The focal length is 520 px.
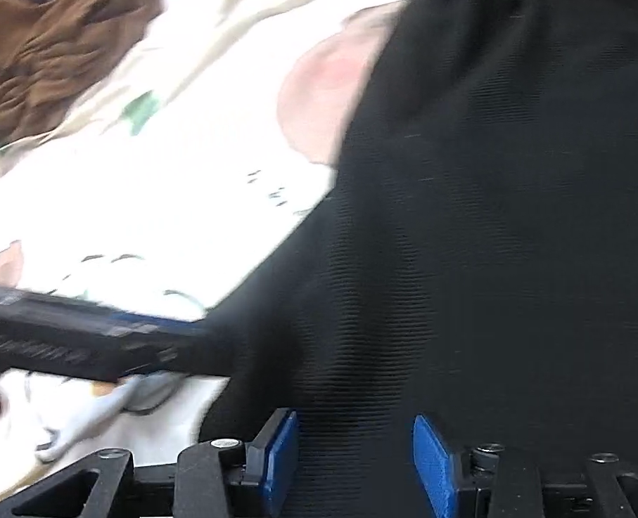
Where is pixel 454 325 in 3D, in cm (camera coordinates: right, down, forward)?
(6.4, 3.2, 24.3)

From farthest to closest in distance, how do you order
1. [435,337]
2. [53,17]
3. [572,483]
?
[53,17], [435,337], [572,483]

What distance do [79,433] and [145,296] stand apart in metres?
0.10

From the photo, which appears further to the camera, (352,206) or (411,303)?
(352,206)

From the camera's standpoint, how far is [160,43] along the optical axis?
1.688 ft

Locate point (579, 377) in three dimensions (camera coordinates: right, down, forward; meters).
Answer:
(0.117, 0.052, 0.211)

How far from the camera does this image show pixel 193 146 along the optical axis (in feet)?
1.33

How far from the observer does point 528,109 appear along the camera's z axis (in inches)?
12.00

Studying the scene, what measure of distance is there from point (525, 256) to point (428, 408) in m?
0.09

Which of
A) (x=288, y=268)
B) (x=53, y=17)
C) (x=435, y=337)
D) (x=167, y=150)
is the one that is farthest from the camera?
(x=53, y=17)

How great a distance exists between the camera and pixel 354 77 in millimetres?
390

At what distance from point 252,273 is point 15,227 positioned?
293 millimetres

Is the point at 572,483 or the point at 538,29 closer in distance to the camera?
the point at 572,483

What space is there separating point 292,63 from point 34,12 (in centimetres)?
35.6

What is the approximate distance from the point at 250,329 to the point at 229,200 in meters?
0.12

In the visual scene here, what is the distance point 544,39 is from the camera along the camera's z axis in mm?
327

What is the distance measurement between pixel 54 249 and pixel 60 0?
342 millimetres

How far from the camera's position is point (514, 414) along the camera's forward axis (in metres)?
0.21

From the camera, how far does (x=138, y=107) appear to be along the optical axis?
468 mm

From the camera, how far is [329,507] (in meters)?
0.21

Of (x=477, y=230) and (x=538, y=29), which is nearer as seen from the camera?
(x=477, y=230)

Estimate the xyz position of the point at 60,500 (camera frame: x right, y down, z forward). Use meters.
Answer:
(-0.045, 0.040, 0.075)

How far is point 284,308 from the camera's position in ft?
0.88
